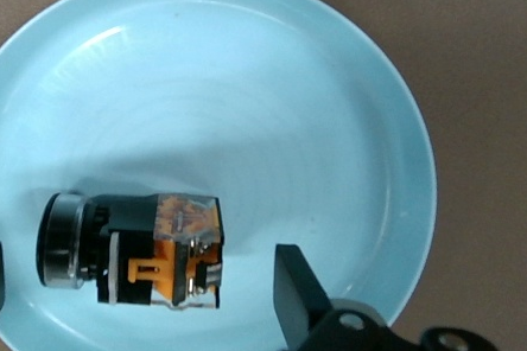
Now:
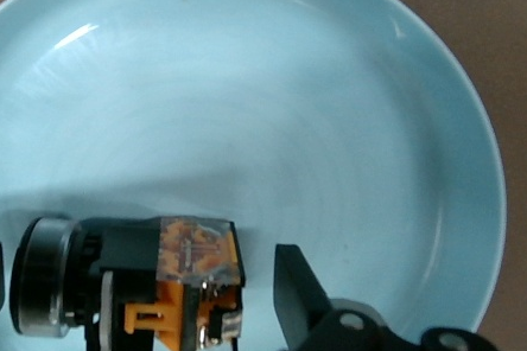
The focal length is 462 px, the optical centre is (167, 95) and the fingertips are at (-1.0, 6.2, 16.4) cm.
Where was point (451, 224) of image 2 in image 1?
[396, 202]
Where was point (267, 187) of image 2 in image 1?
[246, 169]
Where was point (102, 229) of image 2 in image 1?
[110, 203]
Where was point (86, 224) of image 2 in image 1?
[96, 199]
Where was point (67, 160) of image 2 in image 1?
[81, 145]
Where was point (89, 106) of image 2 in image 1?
[99, 101]
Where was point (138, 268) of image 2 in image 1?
[139, 230]
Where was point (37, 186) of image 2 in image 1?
[56, 168]
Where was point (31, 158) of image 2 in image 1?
[51, 144]
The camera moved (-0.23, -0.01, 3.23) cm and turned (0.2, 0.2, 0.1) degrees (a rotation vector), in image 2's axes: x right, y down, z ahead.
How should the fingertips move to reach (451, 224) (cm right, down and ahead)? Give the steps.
Same point in image 1: (396, 202)
Lens distortion: small
Without the rotation = (396, 202) rotated by (-0.2, -0.2, -0.1) degrees = (394, 203)
Shift in x = 394 − 451 = -57 px
Pixels from centre = 394 − 167 = 227 px
Depth = (focal length × move right − pixels from centre × move ahead) / shift = (462 × (-0.23) − 227 × 3.23) / (-57) = (-106.26 − 733.21) / (-57) = -839.47 / (-57) = 14.7 cm
Right of the camera ≈ 9.2 cm
Down from the camera ≈ 4.2 cm
From the fingertips = (right, down, depth) − fingertips = (9.2, 4.2, 14.7) − (-1.0, 6.2, 16.4) = (10.2, -2.0, -1.7) cm
Between the fingers? no
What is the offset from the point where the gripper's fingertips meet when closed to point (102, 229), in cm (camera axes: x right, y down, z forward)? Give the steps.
Same point in image 1: (110, 203)
Lens distortion: small
Without the rotation = (110, 203) rotated by (-0.2, -0.2, -0.1) degrees = (109, 205)
Shift in y = 205 − 229 = -24 px
Pixels from centre = 205 − 95 = 110 px
Depth = (focal length × move down − pixels from centre × move ahead) / shift = (462 × (-0.01) − 110 × 3.23) / (-24) = (-4.62 − 355.3) / (-24) = -359.92 / (-24) = 15.0 cm
Right of the camera = (x − centre x) × depth / focal length = (102 − 167) × 15.0 / 462 = -2.1 cm
Down from the camera = (y − centre y) × depth / focal length = (229 − 95) × 15.0 / 462 = 4.4 cm
From the fingertips = (right, down, depth) − fingertips = (-2.1, 4.4, 15.0) − (-1.0, 6.2, 16.4) = (-1.1, -1.8, -1.4) cm
Between the fingers? no
